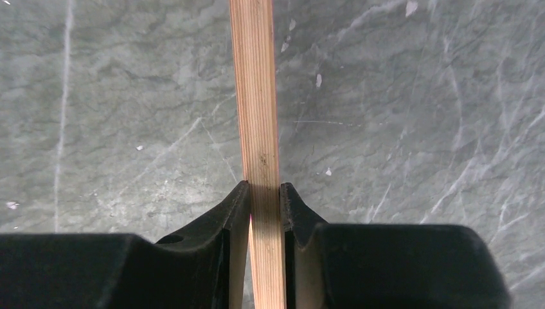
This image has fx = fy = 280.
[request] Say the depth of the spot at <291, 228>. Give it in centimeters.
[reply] 8.4 cm
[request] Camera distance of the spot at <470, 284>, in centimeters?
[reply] 3.0 cm
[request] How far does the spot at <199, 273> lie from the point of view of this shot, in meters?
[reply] 0.048 m
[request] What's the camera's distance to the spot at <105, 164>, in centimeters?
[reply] 18.9 cm
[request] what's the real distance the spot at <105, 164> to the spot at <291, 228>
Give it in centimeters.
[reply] 16.2 cm
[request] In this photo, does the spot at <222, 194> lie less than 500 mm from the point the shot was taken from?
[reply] Yes
